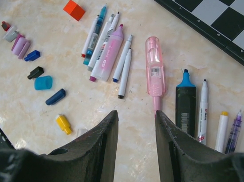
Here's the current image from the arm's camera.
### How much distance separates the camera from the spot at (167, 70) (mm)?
roughly 283 millimetres

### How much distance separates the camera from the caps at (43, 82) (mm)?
roughly 374 millimetres

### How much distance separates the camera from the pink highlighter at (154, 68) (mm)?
roughly 271 millimetres

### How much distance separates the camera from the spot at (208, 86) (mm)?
roughly 251 millimetres

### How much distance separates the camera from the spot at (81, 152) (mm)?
roughly 74 millimetres

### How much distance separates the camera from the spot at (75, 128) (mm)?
roughly 335 millimetres

